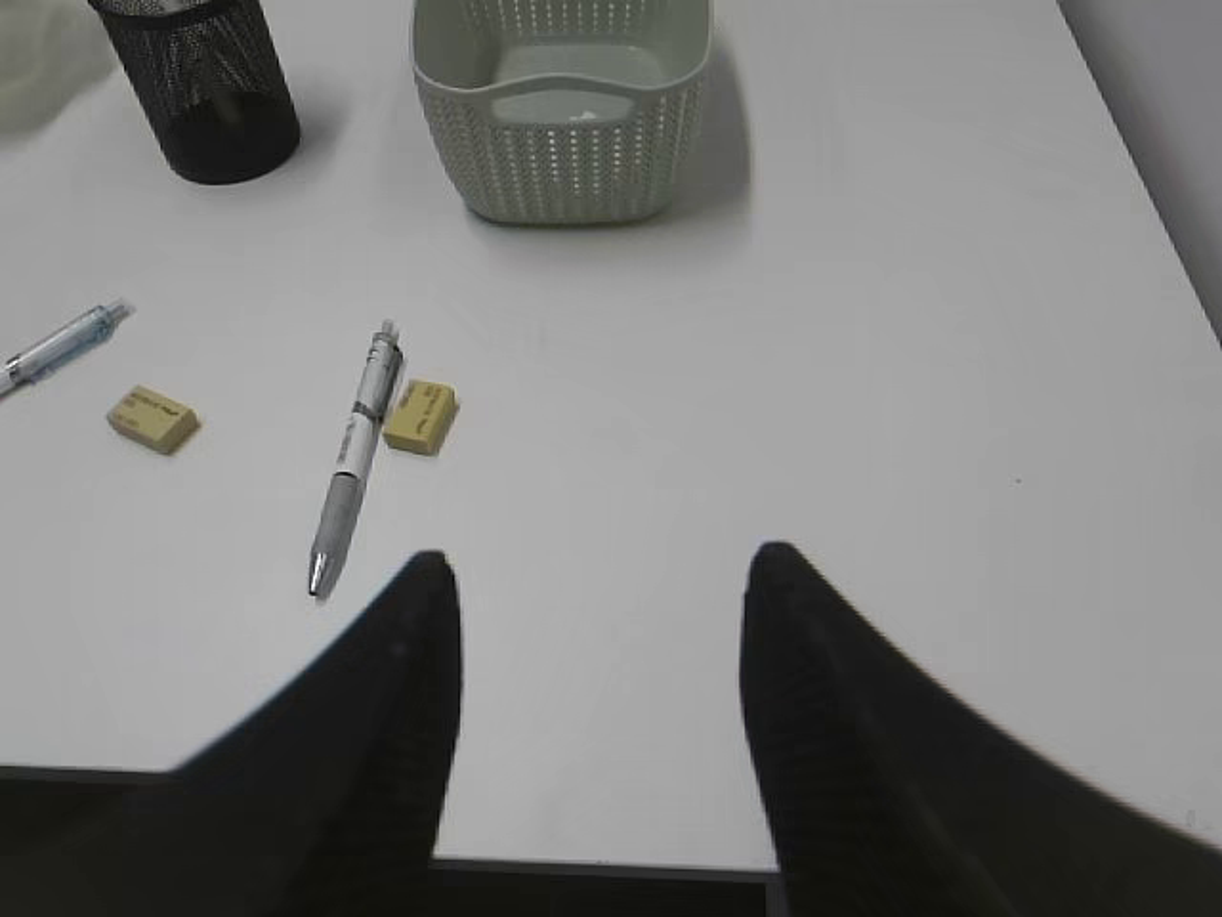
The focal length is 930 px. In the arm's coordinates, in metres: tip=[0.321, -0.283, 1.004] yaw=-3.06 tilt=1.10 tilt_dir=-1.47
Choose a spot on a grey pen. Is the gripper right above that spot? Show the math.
Grey pen: at (384, 363)
Going straight down, the gripper lands: below the picture
Gap right in the picture ≈ -0.106 m
Gap up in the picture ≈ 0.236 m
Picture right, in the arm's axes = (cos(yaw), sin(yaw)) = (cos(-3.06), sin(-3.06)) = (-0.997, -0.082)
Picture up, in the arm's axes = (-sin(yaw), cos(yaw)) = (0.082, -0.997)
Move = gap right × picture right + gap up × picture up = -0.106 × (-0.997, -0.082) + 0.236 × (0.082, -0.997) = (0.125, -0.227) m
Target = tip + move = (0.321, -0.283) + (0.125, -0.227) = (0.446, -0.510) m
Distance to move = √(0.125² + (-0.227)²) = 0.259 m
Lined up (within 0.02 m)? 0.259 ≥ 0.02, so no
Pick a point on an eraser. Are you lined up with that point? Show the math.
Eraser: at (146, 415)
Going straight down, the gripper lands: below the picture
Gap right in the picture ≈ -0.204 m
Gap up in the picture ≈ 0.206 m
Picture right, in the arm's axes = (cos(yaw), sin(yaw)) = (cos(-3.06), sin(-3.06)) = (-0.997, -0.082)
Picture up, in the arm's axes = (-sin(yaw), cos(yaw)) = (0.082, -0.997)
Move = gap right × picture right + gap up × picture up = -0.204 × (-0.997, -0.082) + 0.206 × (0.082, -0.997) = (0.220, -0.189) m
Target = tip + move = (0.321, -0.283) + (0.220, -0.189) = (0.541, -0.472) m
Distance to move = √(0.220² + (-0.189)²) = 0.290 m
Lined up (within 0.02 m)? 0.290 ≥ 0.02, so no
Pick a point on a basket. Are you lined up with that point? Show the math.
Basket: at (516, 123)
Going straight down, the gripper lands: below the picture
Gap right in the picture ≈ -0.042 m
Gap up in the picture ≈ 0.325 m
Picture right, in the arm's axes = (cos(yaw), sin(yaw)) = (cos(-3.06), sin(-3.06)) = (-0.997, -0.082)
Picture up, in the arm's axes = (-sin(yaw), cos(yaw)) = (0.082, -0.997)
Move = gap right × picture right + gap up × picture up = -0.042 × (-0.997, -0.082) + 0.325 × (0.082, -0.997) = (0.069, -0.321) m
Target = tip + move = (0.321, -0.283) + (0.069, -0.321) = (0.390, -0.604) m
Distance to move = √(0.069² + (-0.321)²) = 0.328 m
Lined up (within 0.02 m)? 0.328 ≥ 0.02, so no
